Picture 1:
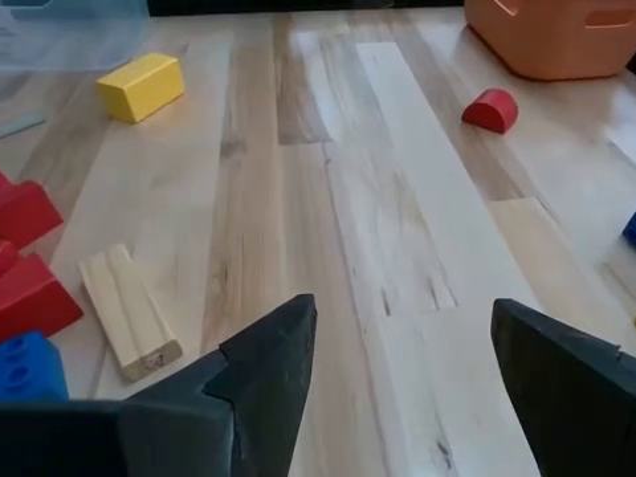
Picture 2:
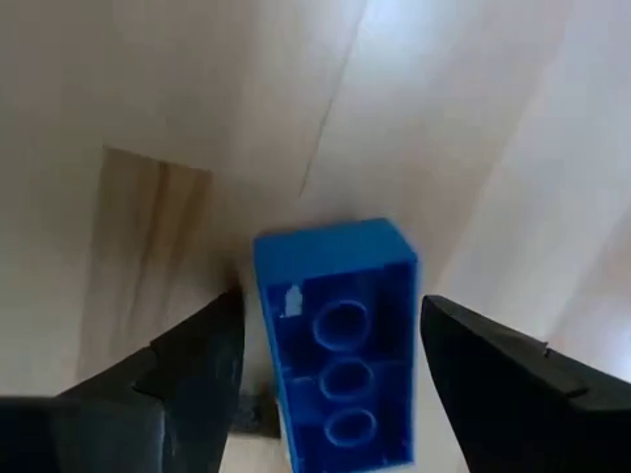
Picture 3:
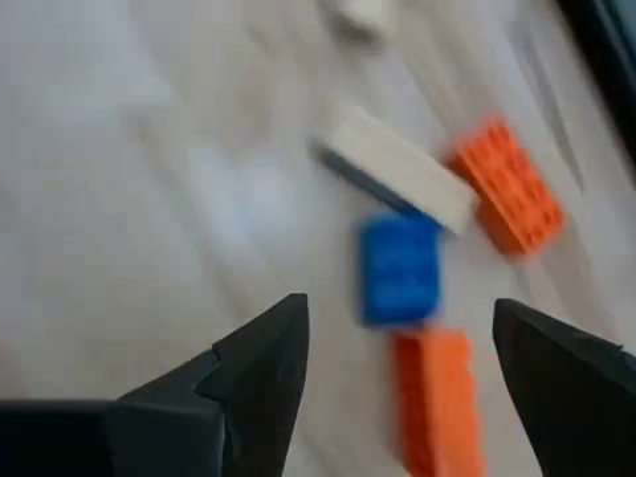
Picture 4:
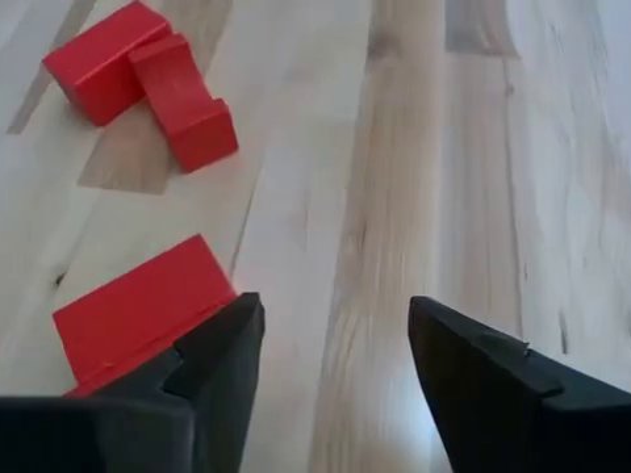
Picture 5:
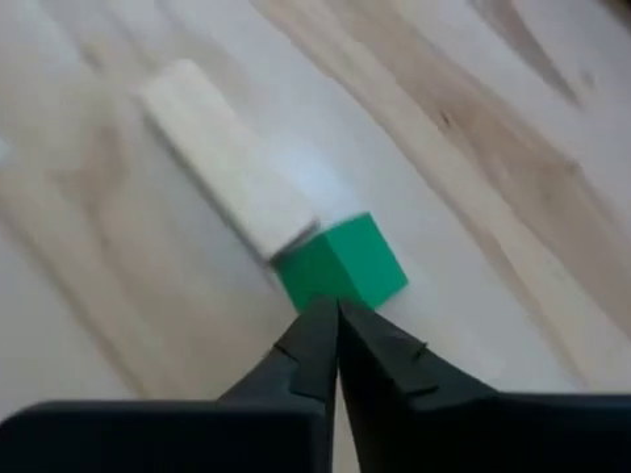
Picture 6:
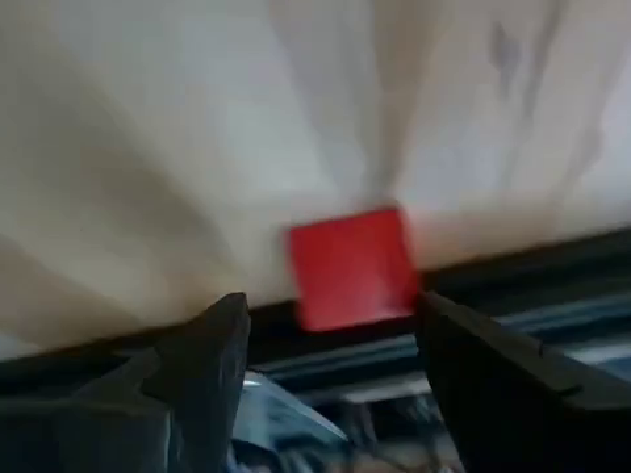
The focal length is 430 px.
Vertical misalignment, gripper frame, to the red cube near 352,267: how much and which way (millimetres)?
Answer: 9 millimeters up
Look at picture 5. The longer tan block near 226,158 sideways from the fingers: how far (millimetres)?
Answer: 37 millimeters left
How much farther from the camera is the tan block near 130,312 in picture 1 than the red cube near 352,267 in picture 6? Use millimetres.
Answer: 93 millimeters
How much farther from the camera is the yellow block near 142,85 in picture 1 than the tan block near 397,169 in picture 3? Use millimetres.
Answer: 143 millimeters
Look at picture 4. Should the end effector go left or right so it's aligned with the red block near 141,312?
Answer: left
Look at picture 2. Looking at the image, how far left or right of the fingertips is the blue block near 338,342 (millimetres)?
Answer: 2 millimeters left
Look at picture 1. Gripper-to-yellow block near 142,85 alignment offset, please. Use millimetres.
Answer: 186 millimeters left / 52 millimeters up
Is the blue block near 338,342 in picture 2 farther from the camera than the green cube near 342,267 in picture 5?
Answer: no
